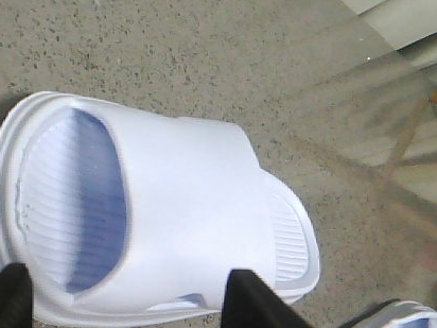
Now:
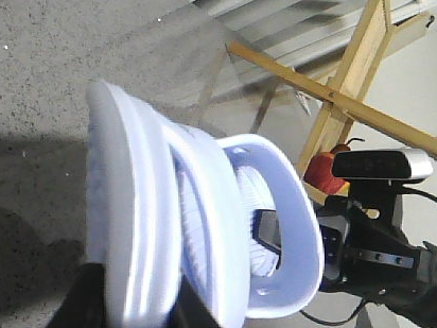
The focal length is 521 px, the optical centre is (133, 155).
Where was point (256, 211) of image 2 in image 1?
out of view
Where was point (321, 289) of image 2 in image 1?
out of view
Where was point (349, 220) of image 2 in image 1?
out of view
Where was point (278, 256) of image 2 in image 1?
out of view
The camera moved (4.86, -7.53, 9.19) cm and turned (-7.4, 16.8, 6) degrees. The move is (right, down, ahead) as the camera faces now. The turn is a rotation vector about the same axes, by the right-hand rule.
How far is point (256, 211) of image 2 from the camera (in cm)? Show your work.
In image 1: out of view, so can't triangulate
Depth by eye ≈ 37.0 cm
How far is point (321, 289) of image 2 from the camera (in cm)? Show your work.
In image 1: out of view, so can't triangulate
Depth by eye ≈ 39.5 cm
